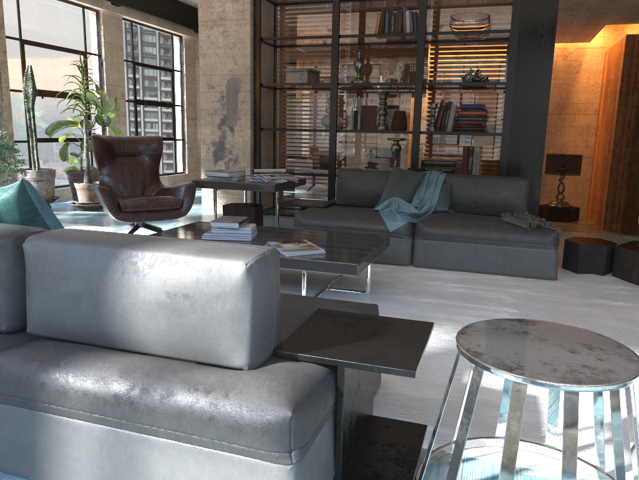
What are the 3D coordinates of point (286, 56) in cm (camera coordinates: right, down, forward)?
(-41, -230, 695)

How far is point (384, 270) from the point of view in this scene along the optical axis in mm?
4172

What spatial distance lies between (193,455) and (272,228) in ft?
8.82

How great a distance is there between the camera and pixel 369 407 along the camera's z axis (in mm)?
1937

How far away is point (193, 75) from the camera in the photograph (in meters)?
10.6

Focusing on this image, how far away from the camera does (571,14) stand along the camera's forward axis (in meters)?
7.79

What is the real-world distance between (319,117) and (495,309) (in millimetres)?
4297

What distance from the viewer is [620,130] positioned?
8.66m

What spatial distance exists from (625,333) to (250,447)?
238cm

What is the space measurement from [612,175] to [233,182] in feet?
22.1

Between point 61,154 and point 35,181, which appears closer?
point 35,181

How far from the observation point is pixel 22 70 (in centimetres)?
697

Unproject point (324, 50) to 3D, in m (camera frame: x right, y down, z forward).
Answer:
(0.06, -2.32, 6.79)

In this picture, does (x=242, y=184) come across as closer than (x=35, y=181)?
Yes

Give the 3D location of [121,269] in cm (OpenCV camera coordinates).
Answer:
(-56, 8, 158)

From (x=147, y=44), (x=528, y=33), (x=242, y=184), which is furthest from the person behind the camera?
(x=147, y=44)

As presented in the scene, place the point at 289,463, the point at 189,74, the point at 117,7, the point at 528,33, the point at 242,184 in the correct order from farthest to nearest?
1. the point at 189,74
2. the point at 117,7
3. the point at 528,33
4. the point at 242,184
5. the point at 289,463

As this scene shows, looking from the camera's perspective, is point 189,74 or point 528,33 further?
point 189,74

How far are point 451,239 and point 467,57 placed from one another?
3.07m

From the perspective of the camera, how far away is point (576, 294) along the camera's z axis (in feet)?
11.9

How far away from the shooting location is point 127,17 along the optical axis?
8.67m

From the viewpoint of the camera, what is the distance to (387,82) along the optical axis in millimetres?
6619

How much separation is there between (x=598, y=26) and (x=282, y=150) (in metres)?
5.44
